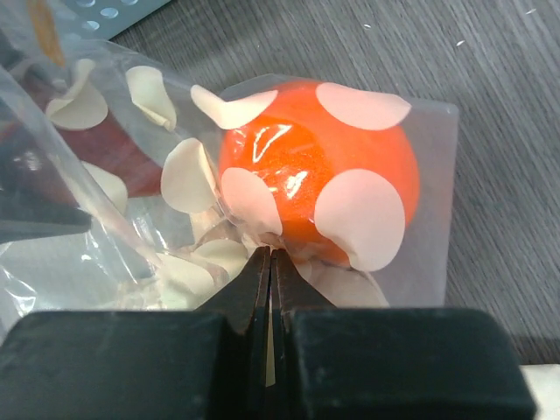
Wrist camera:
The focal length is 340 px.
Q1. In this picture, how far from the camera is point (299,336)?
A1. I'd estimate 0.034 metres.

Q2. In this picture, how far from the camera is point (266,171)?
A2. I'd estimate 0.107 metres.

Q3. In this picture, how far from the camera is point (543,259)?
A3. I'd estimate 0.148 metres.

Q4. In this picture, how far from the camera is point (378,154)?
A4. I'd estimate 0.101 metres.

